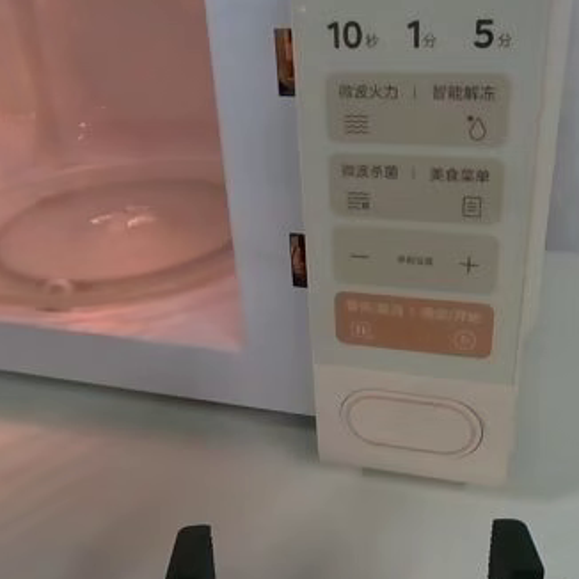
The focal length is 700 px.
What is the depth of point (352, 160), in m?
0.23
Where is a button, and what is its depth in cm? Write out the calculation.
Position in the image: (400, 421)
Endpoints: (341, 411), (482, 432)
Apparent size = sqrt((482 - 341)^2 + (432 - 411)^2) = 143 px
Physical size ≈ 5.7 cm
Distance = focal length * physical size / apparent size = 700 * 5.7 / 143 = 27.9 cm
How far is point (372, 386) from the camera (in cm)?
27.7
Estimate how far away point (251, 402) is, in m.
0.34
